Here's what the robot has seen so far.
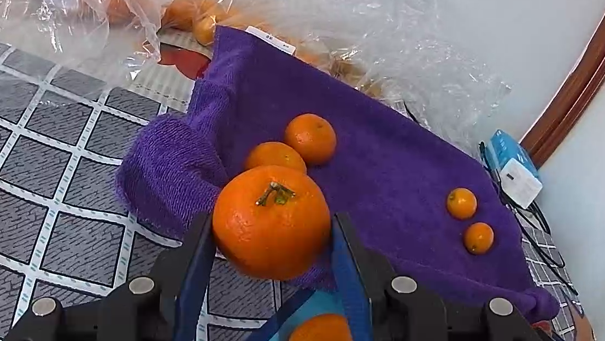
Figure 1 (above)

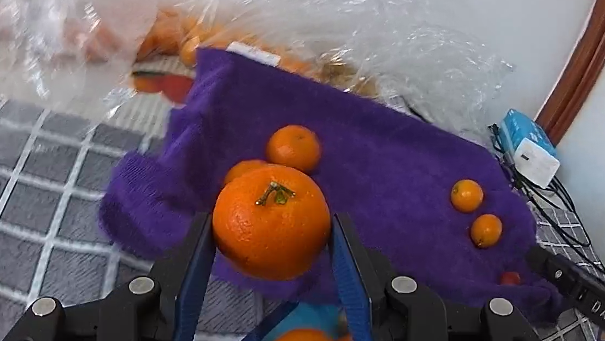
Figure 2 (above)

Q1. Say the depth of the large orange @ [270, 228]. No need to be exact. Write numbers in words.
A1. ninety-nine millimetres

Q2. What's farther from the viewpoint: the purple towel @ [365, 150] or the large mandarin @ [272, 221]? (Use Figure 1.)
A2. the purple towel

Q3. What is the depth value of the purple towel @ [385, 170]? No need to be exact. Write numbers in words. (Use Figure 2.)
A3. three hundred eight millimetres

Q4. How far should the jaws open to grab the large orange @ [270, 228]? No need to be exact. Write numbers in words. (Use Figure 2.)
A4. thirty-nine millimetres

